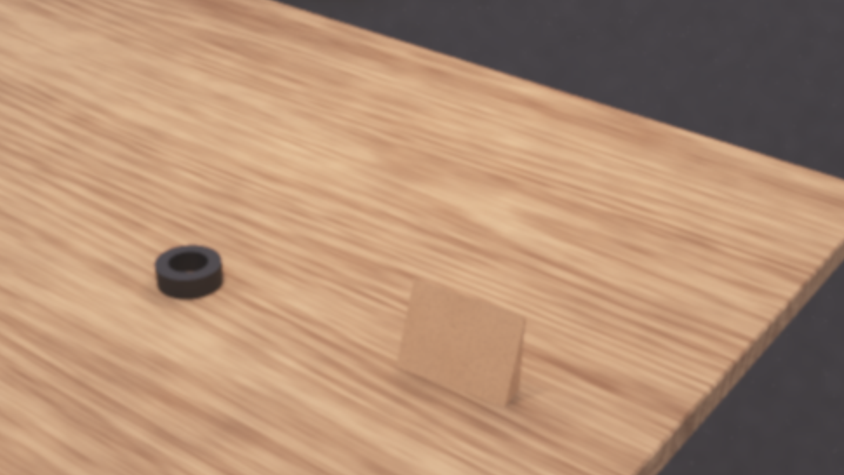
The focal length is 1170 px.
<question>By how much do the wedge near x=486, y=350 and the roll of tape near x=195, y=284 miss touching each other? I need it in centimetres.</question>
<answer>17.4 cm</answer>
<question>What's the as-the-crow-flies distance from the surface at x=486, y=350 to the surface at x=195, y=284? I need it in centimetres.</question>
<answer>24.9 cm</answer>
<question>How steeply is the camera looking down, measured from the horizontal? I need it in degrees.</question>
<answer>31°</answer>
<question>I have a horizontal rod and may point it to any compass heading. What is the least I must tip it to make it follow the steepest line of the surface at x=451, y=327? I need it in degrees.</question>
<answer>70°</answer>
